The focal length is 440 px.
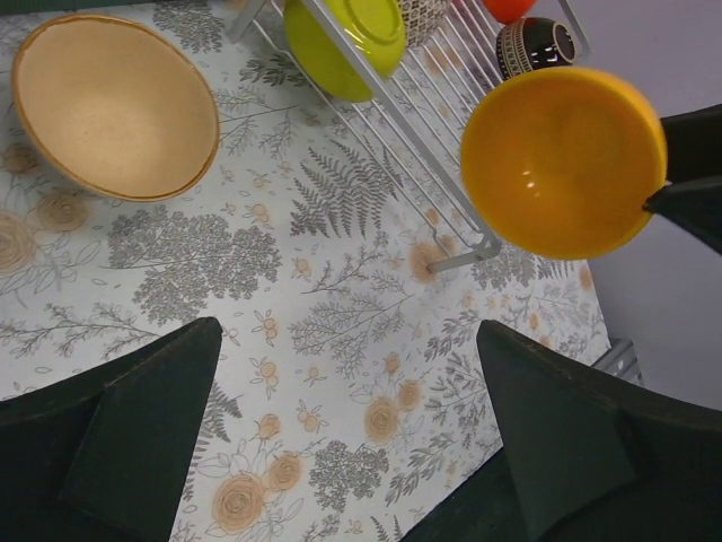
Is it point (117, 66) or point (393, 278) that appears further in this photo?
point (393, 278)

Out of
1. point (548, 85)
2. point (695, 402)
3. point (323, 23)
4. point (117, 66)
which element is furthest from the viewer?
point (695, 402)

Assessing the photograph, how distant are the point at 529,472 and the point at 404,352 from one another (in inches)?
13.33

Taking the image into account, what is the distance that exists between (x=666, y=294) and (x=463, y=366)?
16.58 inches

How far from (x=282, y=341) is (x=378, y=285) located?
0.388 ft

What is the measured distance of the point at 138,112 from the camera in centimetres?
31.0

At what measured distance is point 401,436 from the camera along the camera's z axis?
16.77 inches

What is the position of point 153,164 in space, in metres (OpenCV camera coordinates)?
(-0.140, -0.078, 0.311)

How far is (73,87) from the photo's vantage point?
0.28 m

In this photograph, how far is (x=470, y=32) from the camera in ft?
1.98

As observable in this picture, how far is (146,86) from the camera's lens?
0.30 metres

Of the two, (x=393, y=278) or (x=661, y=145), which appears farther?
(x=393, y=278)

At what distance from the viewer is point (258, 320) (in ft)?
1.17

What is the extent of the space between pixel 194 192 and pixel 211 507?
232 millimetres

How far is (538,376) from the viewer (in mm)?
103

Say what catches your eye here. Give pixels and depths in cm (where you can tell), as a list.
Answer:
- dark patterned bowl (540, 43): 52.1 cm
- desk (192, 250): 33.3 cm
- dish rack (406, 136)
- beige bowl (113, 107): 30.2 cm

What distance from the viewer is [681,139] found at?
25.4 centimetres

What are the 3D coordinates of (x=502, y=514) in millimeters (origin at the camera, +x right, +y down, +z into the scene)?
(170, 270, 496)
